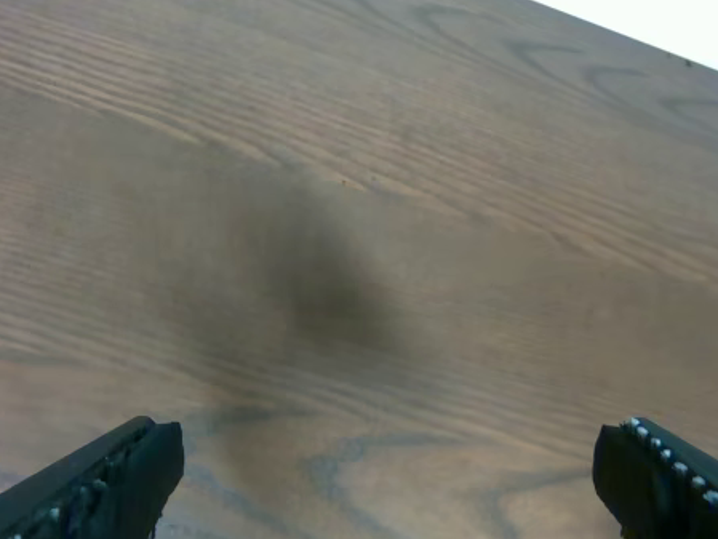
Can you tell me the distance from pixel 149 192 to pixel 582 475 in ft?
1.200

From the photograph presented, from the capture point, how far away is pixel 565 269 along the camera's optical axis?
433mm

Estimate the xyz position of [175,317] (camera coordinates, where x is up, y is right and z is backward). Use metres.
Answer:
(-0.031, -0.118, -0.343)

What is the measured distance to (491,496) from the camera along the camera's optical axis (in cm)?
33.6

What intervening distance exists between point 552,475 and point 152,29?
471 mm

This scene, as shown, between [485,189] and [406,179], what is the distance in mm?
72

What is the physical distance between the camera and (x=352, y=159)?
0.432 metres

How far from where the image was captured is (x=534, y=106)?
51.4 centimetres

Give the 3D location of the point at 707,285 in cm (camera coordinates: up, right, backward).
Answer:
(-1.5, 32.6, -46.3)

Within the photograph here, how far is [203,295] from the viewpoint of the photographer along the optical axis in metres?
0.354

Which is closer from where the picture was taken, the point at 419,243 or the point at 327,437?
the point at 327,437

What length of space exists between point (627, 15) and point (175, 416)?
636 millimetres

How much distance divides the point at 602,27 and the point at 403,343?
1.621 ft

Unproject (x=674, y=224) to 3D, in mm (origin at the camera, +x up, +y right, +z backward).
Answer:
(44, 309, -488)

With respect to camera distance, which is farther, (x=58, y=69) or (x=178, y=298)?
(x=58, y=69)

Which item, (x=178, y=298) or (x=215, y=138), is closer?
(x=178, y=298)

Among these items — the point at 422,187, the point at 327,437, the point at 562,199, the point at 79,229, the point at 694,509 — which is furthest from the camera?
the point at 562,199

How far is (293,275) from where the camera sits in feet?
1.228

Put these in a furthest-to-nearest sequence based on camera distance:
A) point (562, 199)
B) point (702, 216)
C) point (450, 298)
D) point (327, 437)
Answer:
point (702, 216) > point (562, 199) > point (450, 298) > point (327, 437)

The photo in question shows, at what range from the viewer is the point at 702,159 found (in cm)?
54.4

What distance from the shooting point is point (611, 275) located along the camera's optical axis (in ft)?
1.449

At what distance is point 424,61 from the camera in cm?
50.5

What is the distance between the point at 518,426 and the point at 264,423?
0.576ft
